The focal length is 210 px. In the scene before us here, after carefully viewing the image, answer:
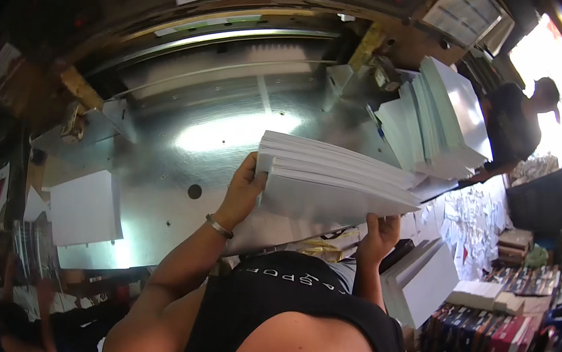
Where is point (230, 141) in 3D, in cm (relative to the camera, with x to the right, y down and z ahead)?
(-14.3, -9.9, 58.6)

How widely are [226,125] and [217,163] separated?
4.60 inches

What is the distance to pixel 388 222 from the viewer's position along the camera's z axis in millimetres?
389

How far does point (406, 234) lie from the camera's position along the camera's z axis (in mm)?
1358

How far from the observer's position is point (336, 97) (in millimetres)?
688

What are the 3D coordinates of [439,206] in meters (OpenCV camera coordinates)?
(1.363, 0.250, 1.435)

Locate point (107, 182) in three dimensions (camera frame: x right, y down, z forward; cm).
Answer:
(-49.9, 1.5, 46.1)

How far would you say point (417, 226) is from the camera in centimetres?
138.1

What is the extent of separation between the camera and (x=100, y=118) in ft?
1.395

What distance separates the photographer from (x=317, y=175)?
271 mm

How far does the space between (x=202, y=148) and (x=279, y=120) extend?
0.789 ft

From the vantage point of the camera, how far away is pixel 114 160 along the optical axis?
51.2 cm

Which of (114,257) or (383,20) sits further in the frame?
(114,257)

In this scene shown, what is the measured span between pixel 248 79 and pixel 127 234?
0.610m

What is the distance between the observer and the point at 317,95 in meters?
0.736

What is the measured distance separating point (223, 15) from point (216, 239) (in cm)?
49.7

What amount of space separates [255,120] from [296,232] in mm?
342

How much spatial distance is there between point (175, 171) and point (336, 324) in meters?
0.536

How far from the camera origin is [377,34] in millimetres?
458
